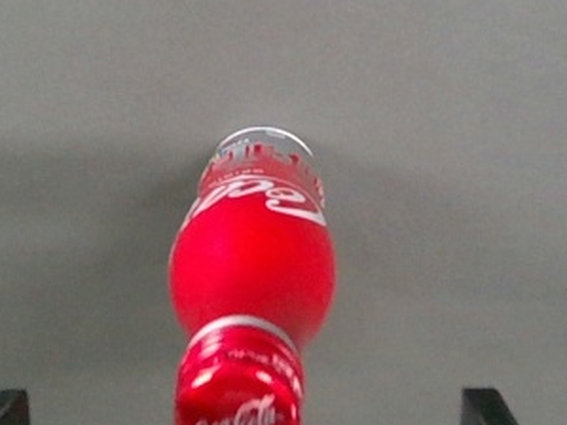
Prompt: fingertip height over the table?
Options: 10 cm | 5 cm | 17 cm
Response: 17 cm

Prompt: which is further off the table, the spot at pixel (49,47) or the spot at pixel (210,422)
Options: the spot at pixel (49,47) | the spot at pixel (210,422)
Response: the spot at pixel (210,422)

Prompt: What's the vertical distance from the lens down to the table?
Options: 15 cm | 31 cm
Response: 31 cm

